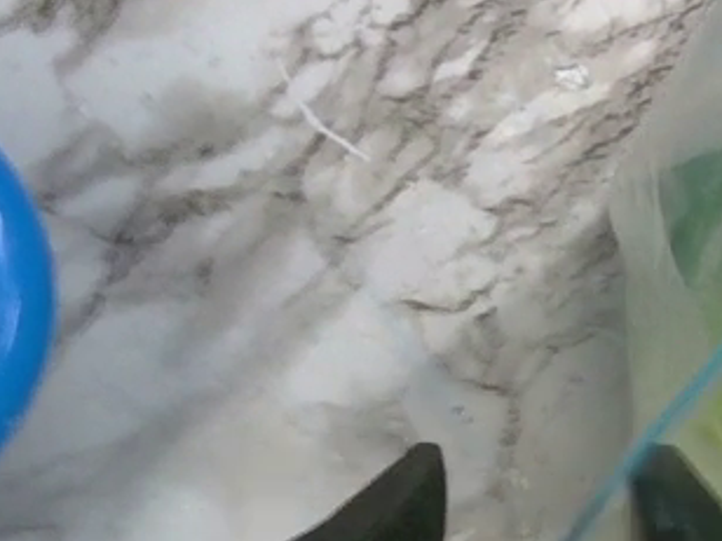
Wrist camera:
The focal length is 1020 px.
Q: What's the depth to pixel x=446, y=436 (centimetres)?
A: roughly 31.6 cm
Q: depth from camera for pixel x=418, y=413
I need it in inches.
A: roughly 12.5 in
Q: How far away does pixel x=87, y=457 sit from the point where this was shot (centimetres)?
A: roughly 31.0 cm
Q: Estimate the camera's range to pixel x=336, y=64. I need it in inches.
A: roughly 12.9 in
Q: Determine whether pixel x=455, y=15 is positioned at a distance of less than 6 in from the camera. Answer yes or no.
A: no
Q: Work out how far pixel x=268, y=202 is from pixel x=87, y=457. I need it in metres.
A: roughly 0.090 m
